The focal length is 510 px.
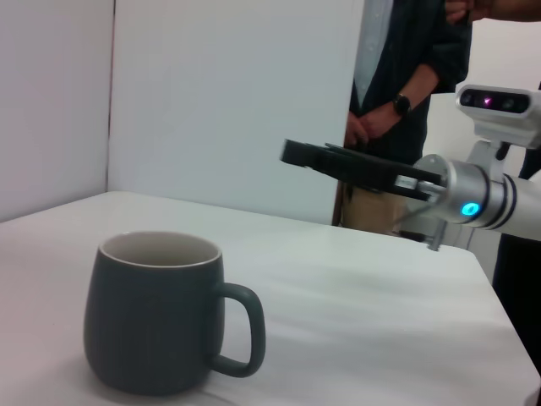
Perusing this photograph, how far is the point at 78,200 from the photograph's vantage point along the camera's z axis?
0.819 m

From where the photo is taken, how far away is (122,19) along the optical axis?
0.836 metres

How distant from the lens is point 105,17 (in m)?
0.807

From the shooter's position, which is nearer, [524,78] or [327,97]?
[327,97]

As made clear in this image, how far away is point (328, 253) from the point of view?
0.679 metres

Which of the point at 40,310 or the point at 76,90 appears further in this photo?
the point at 76,90

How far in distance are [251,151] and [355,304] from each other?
1.270ft

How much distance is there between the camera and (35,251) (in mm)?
567

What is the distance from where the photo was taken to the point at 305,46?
0.782 meters

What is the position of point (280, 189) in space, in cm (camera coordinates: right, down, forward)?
(2.5, -2.5, 84.2)

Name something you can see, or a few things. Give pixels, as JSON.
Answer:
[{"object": "person", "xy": [406, 94]}]

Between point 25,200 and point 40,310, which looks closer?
point 40,310

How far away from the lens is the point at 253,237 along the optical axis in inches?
28.06

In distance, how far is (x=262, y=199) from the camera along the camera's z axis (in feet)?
2.795

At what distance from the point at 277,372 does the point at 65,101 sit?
0.548m

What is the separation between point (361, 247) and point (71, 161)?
0.450 meters

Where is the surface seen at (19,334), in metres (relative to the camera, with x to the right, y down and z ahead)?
(-0.183, 0.097, 0.388)

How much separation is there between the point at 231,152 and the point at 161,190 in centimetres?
14.4
